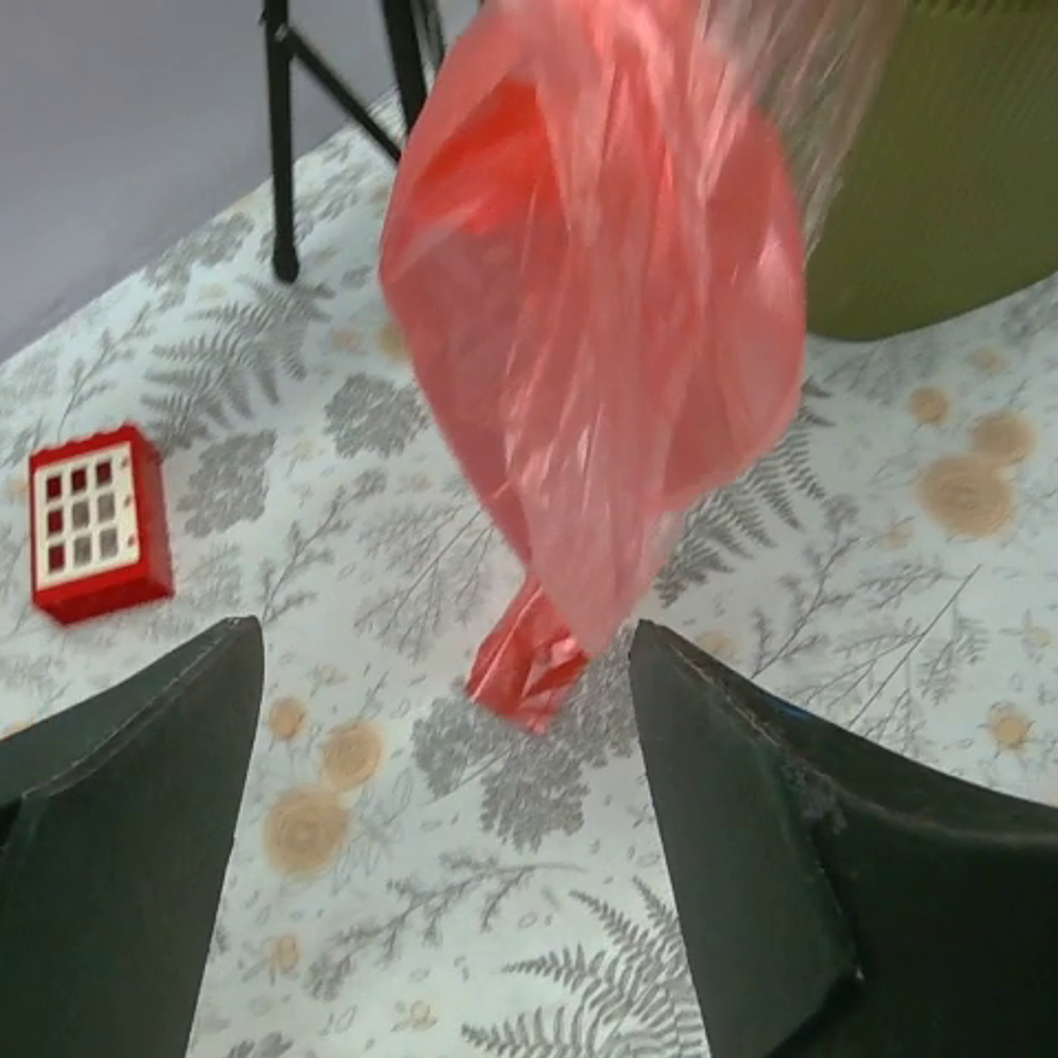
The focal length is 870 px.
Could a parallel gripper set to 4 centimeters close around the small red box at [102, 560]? no
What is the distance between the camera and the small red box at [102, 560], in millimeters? ~443 millimeters
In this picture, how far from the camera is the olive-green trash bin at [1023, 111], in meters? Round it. ~0.34 meters
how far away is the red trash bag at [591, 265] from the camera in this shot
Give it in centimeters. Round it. ~16 centimeters
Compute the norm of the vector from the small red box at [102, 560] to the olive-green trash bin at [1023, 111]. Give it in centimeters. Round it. ~46 centimeters
